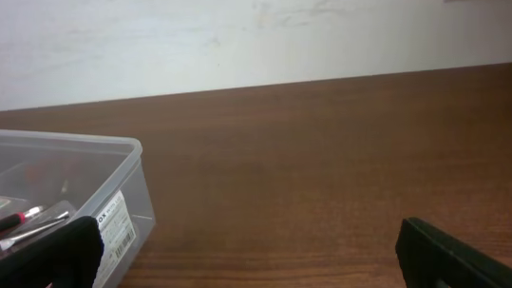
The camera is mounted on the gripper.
<question>How far are you from the container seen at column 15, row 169? Measure from the fingertips.
Options: 9.0 cm | 77.5 cm | 37.8 cm | 18.5 cm</question>
<answer>37.8 cm</answer>
